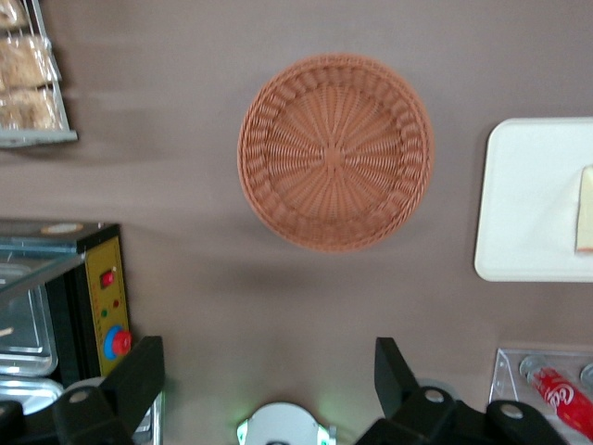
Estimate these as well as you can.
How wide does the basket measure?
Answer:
It's about 11.3 in across.
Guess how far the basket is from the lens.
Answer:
I'd estimate 22.5 in.
